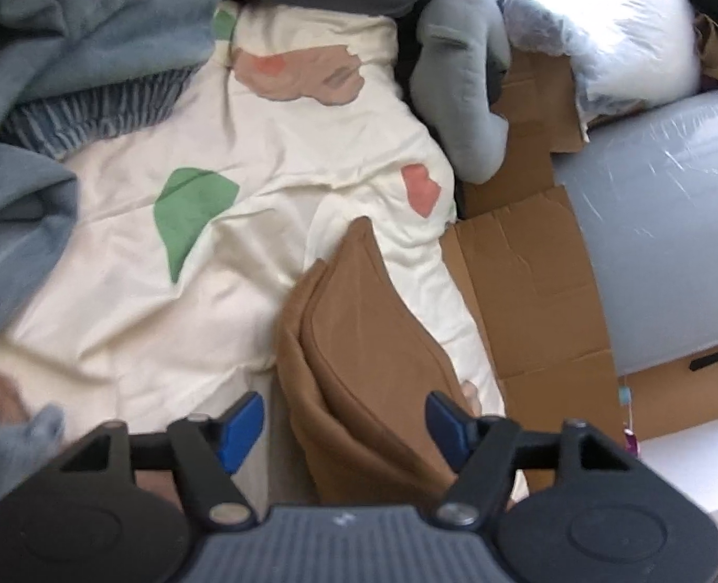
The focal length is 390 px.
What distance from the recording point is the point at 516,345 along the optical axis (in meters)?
0.67

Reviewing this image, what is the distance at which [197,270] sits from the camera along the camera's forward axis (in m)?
0.20

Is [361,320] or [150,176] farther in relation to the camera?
[361,320]

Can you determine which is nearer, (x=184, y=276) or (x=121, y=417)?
(x=121, y=417)

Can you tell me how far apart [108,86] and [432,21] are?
0.37m

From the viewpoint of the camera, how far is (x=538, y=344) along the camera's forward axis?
0.64 m

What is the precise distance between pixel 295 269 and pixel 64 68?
211 mm

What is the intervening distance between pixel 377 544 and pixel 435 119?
18.26 inches

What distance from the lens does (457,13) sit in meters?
0.36

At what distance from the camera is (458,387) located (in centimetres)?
41.8

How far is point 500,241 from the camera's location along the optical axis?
2.186 feet

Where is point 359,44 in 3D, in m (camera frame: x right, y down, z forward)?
(0.003, -0.283, 0.375)

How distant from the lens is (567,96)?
52.1 cm

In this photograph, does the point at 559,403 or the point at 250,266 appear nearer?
the point at 250,266

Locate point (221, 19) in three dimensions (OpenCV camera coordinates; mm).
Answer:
(-126, -258, 279)

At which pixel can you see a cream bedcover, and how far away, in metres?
(243,279), 0.247 metres

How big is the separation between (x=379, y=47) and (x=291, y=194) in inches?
10.48

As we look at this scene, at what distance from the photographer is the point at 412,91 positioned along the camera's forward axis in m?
0.42

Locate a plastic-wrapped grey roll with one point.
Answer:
(689, 227)

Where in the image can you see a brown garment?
[374, 337]
